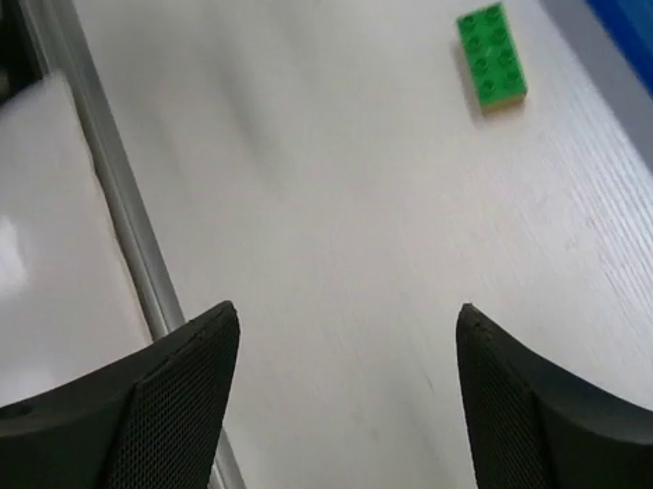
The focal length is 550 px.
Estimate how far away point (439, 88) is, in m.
0.39
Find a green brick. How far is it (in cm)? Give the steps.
Pixel: (494, 62)
Opposite edges: (477, 11), (505, 103)
Size in pixels = √((505 − 477)² + (103 − 11)²) = 96 px
True size ≈ 6.6 cm
Distance = focal length × true size / size in pixels = 550 × 6.6 / 96 = 37.8 cm
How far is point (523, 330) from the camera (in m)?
0.36
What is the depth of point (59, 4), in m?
0.51
